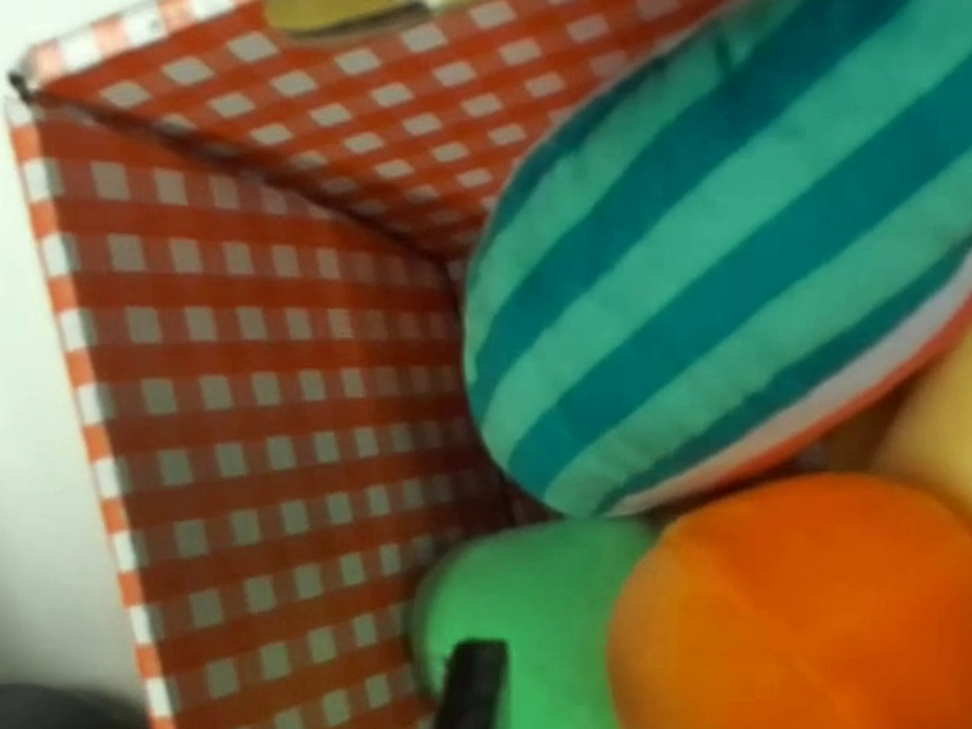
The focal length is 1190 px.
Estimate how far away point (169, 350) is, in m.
0.175
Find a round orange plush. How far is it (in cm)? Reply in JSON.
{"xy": [807, 629], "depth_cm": 14.2}
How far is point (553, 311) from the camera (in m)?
0.138
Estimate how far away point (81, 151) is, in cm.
16.6
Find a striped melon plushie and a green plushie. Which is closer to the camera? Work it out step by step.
Striped melon plushie: pixel (763, 227), depth ≈ 12.1 cm
Green plushie: pixel (527, 584), depth ≈ 19.2 cm
Depths: 12.1 < 19.2
Closer: striped melon plushie
